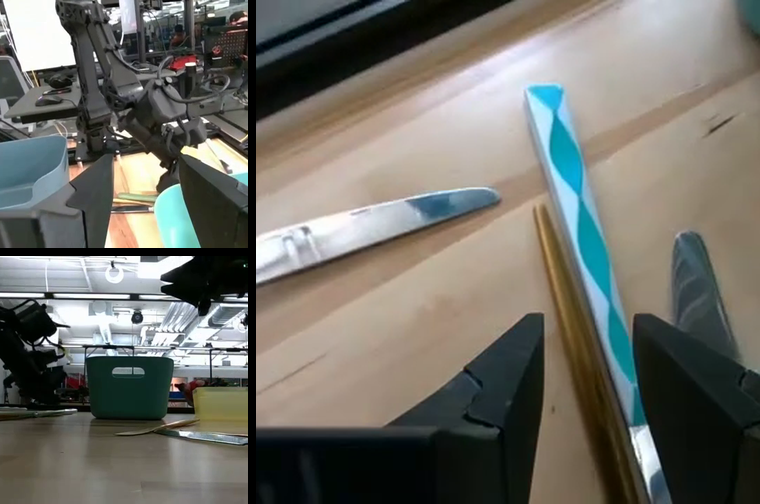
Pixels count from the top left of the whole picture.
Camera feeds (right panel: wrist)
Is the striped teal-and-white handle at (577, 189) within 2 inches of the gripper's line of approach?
Yes
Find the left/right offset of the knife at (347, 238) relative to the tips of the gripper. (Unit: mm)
78 millimetres to the left
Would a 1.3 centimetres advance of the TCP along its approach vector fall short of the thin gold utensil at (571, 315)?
Yes
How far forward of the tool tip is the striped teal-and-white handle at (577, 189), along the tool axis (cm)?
4.8 centimetres
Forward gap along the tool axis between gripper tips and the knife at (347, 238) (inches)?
1.8 inches
